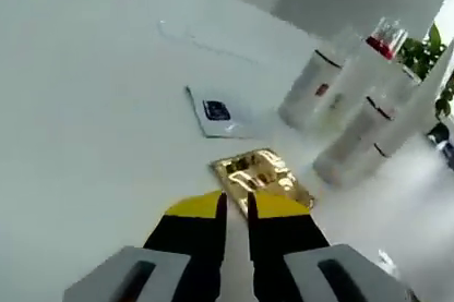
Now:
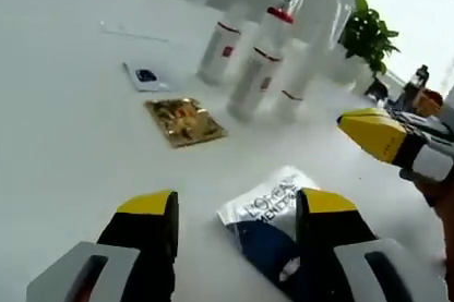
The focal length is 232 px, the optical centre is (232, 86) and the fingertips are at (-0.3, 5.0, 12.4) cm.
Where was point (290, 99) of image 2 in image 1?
[380, 156]
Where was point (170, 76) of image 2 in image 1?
[245, 112]
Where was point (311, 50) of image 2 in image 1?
[417, 102]
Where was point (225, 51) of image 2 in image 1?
[319, 89]
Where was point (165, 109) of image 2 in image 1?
[240, 171]
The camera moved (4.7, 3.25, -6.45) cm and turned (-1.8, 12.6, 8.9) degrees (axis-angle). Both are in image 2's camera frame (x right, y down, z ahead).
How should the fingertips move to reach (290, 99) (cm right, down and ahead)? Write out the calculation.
In image 1: (380, 156)
Lens distortion: too large to triangulate
Depth: about 31.9 cm
Right of the camera: about 8.2 cm
Down from the camera: about 1.8 cm
Offset = (right, down, depth) - fingertips = (8.2, 1.8, 31.9) - (-0.3, 5.0, 12.4) = (8.5, -3.2, 19.5) cm
Would closing now pinch that exact spot? no
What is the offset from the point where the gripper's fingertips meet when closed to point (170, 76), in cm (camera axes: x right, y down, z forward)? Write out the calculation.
In image 1: (245, 112)
Lens distortion: small
Without the rotation = (245, 112) rotated by (1.8, -12.6, -8.9) degrees = (197, 107)
Parallax in y = 107 - 76 = 31 px
Pixels from centre = 107 - 86 = 21 px
Depth = (focal length * move down - pixels from centre * move ahead) / parallax = (232 * 3.25 - 21 * (-6.45)) / 31 = (754 - (-135.45)) / 31 = 889.45 / 31 = 28.7 cm
Right of the camera = (x - centre x) * depth / focal length = (170 - 232) * 28.7 / 232 = -7.7 cm
Down from the camera = (y - centre y) * depth / focal length = (76 - 86) * 28.7 / 232 = -1.2 cm
Offset = (right, down, depth) - fingertips = (-7.7, -1.2, 28.7) - (-0.3, 5.0, 12.4) = (-7.4, -6.2, 16.3) cm
Would closing now pinch that exact spot? no
